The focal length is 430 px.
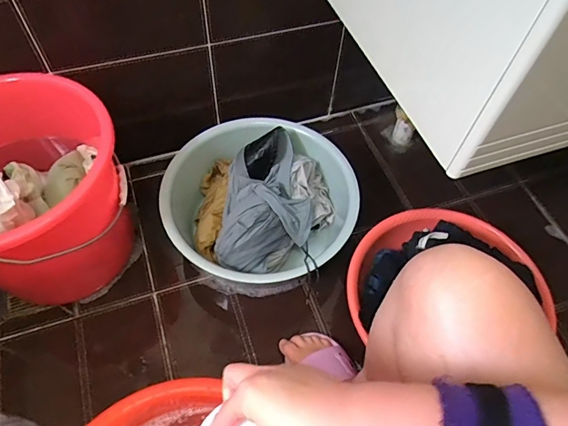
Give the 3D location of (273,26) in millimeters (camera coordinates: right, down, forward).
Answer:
(-24, -425, 982)

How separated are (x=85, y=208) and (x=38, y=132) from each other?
19.2cm

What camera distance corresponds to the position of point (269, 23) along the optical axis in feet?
3.21

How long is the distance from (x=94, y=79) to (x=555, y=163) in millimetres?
1073

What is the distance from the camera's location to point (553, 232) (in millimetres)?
986

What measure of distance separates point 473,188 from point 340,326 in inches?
18.67

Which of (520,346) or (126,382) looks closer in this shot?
(520,346)

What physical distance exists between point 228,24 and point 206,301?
65.9 cm

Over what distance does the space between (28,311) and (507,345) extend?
838 mm

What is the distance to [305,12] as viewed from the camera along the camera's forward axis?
91.7 cm

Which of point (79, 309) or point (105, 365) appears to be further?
point (105, 365)

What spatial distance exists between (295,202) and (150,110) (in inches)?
16.19

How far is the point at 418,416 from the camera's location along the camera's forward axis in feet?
0.96

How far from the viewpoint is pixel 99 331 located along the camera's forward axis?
1.07 m

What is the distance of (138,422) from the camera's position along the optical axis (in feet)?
1.67

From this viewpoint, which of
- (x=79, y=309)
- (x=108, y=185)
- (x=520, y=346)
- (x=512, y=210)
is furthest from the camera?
(x=512, y=210)

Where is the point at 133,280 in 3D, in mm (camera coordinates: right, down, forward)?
(-314, 141, 901)

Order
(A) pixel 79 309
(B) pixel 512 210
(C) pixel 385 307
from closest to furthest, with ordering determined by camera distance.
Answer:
(C) pixel 385 307 < (A) pixel 79 309 < (B) pixel 512 210

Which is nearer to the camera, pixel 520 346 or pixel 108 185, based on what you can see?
pixel 520 346

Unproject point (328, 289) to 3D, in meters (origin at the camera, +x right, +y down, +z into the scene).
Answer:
(0.098, 0.168, 0.949)

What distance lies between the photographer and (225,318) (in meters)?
1.04

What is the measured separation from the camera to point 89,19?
2.702 ft

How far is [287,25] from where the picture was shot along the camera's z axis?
958 millimetres
